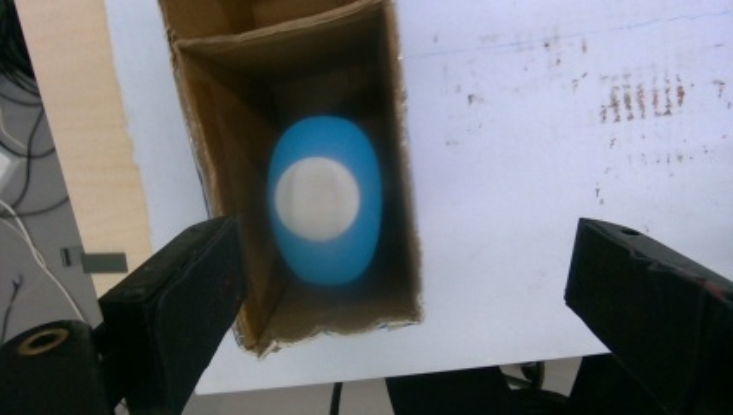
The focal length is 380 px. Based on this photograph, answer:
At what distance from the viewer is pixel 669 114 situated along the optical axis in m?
0.326

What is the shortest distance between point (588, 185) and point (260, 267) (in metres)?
0.296

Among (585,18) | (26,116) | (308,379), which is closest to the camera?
(585,18)

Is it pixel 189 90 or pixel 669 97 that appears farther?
pixel 669 97

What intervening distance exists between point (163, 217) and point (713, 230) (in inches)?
20.48

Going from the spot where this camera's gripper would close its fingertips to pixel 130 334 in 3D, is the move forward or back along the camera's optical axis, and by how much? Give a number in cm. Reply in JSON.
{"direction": "back", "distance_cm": 5.3}

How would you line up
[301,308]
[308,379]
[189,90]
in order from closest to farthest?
[189,90], [301,308], [308,379]

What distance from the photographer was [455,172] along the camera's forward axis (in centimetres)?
34.4

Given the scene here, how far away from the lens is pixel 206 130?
0.599 ft

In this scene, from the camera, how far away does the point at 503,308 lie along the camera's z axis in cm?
38.2

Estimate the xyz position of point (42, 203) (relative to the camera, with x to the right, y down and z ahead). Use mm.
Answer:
(-966, -16, 1108)

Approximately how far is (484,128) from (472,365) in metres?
0.248

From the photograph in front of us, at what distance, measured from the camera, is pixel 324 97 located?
32.4 cm

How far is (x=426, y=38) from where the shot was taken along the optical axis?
317 millimetres

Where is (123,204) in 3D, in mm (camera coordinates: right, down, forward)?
(-241, -4, 369)

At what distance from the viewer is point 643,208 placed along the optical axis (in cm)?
34.2

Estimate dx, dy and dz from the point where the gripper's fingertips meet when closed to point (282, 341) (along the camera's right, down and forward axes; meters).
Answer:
(-0.054, 0.063, 0.084)

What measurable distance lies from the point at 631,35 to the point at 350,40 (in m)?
0.258

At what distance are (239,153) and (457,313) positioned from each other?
27.1 centimetres

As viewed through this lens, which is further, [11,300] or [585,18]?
[11,300]

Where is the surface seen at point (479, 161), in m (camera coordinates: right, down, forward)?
(0.103, -0.043, 0.341)

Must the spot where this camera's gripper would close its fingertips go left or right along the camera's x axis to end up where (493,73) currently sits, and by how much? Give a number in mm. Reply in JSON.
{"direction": "right", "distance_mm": 99}

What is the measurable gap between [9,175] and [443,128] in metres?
1.351

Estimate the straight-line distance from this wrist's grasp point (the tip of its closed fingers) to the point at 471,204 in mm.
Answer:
255

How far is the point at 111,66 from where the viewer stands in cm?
34.0

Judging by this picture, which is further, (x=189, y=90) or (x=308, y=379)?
(x=308, y=379)

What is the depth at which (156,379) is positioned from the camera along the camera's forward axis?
0.062 metres
